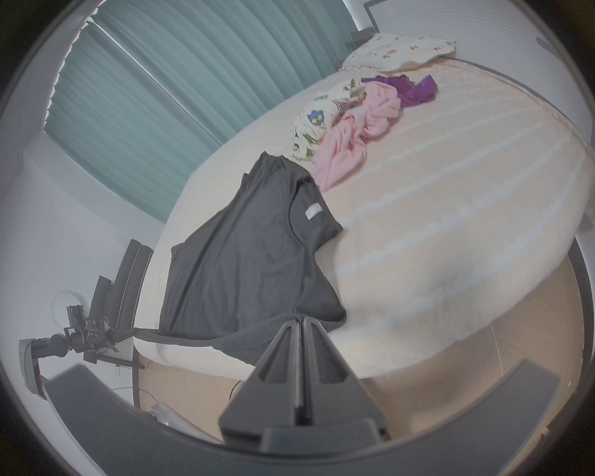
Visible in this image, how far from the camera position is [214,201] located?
56.8 cm

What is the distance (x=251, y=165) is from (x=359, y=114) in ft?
1.359

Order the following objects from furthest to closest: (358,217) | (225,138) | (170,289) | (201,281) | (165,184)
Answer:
(165,184), (225,138), (170,289), (201,281), (358,217)

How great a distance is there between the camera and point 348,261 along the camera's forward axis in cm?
21.3

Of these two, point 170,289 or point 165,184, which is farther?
point 165,184

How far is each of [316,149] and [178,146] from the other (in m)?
1.877

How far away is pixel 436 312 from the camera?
0.133 m

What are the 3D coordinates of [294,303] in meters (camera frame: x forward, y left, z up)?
(0.212, 0.004, -0.090)

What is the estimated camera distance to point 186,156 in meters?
1.486

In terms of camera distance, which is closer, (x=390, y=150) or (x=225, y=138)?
(x=390, y=150)

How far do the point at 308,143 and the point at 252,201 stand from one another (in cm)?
20.2

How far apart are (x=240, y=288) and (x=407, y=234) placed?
0.285m

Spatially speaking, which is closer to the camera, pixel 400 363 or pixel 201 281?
pixel 400 363

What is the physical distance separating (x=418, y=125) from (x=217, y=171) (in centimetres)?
89.2

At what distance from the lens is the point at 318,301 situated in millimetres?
182

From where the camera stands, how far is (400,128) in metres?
0.277

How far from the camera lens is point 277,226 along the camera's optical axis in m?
0.311

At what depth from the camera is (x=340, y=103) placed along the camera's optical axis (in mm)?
301

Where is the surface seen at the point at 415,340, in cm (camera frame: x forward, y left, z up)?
(13.5, -13.1, -11.3)

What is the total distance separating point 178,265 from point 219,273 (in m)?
0.276

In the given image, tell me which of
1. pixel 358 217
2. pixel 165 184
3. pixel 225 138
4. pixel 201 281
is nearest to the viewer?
pixel 358 217

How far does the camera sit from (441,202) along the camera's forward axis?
0.577ft

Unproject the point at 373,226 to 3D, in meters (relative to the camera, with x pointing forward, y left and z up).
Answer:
(0.218, -0.110, 0.017)
